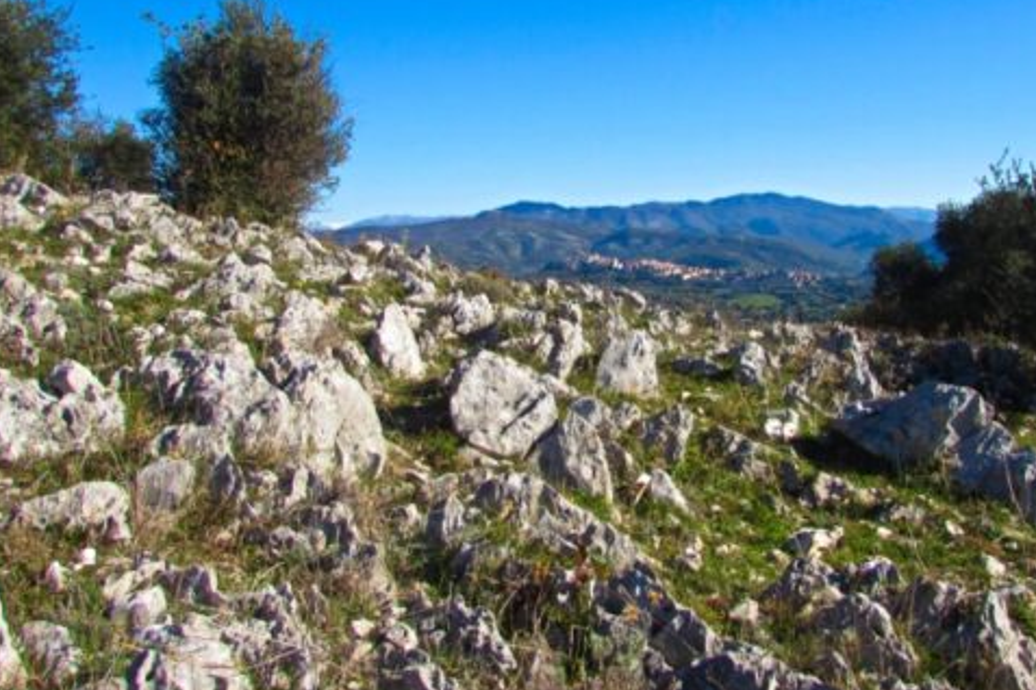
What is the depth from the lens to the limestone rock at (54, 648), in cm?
364.1
